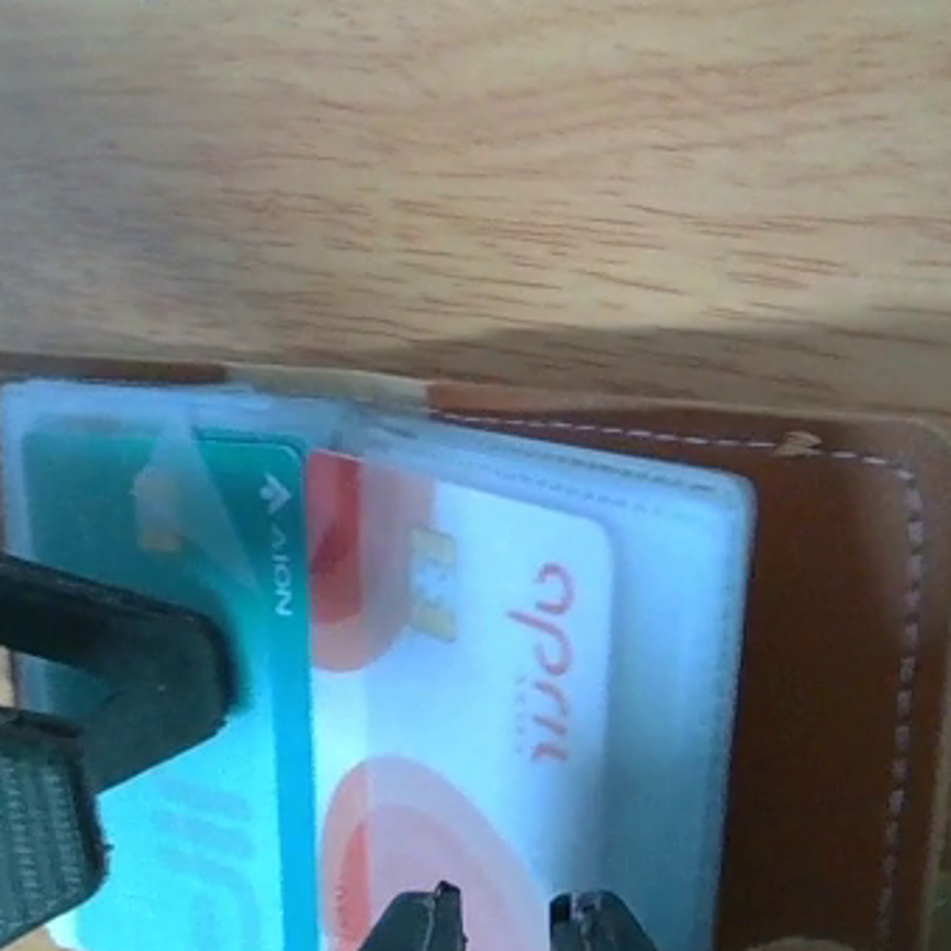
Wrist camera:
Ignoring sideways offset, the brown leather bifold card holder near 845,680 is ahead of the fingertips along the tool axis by 6 millimeters.
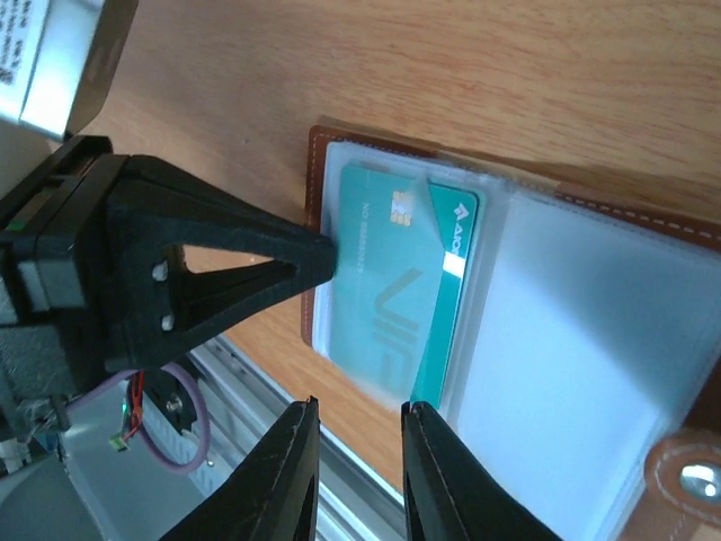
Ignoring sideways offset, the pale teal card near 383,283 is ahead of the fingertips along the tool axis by 72 millimeters.
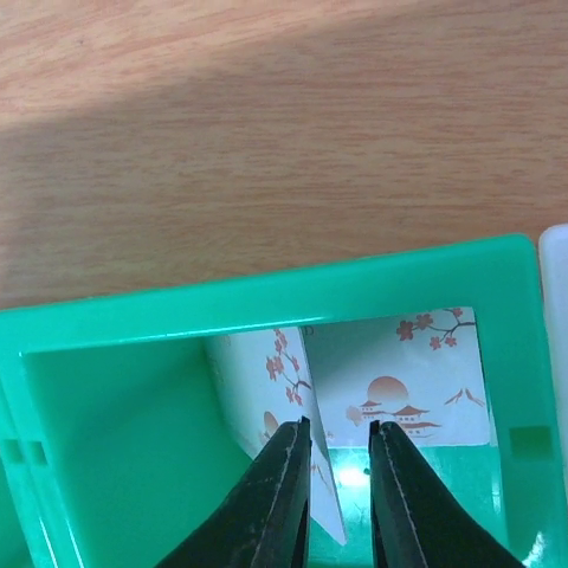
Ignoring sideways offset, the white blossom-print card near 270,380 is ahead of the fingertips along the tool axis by 43 millimeters.
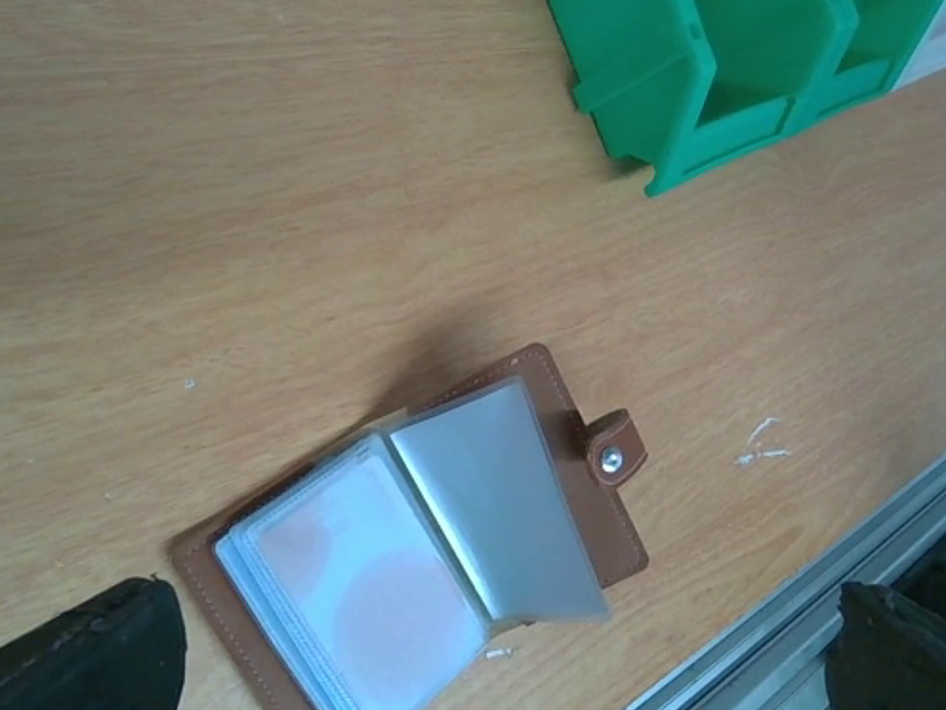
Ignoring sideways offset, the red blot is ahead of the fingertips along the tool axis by 130 millimeters.
